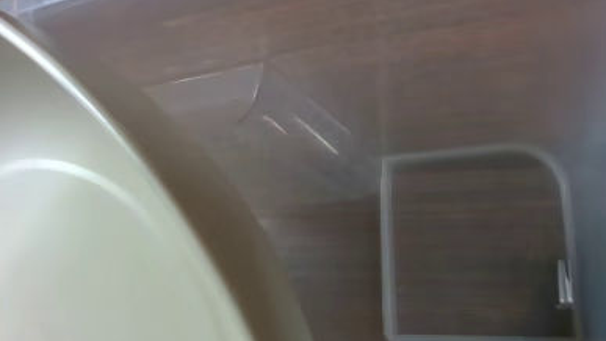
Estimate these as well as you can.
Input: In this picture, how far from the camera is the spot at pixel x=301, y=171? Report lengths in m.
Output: 0.234 meters
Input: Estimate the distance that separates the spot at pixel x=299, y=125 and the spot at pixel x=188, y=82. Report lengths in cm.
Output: 7.2 centimeters
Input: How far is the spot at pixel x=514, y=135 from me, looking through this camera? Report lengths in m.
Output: 0.199 meters
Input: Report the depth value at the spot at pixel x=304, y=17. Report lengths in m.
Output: 0.251 meters
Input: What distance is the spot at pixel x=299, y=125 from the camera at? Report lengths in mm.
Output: 239 millimeters
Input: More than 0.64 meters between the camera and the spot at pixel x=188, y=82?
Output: no
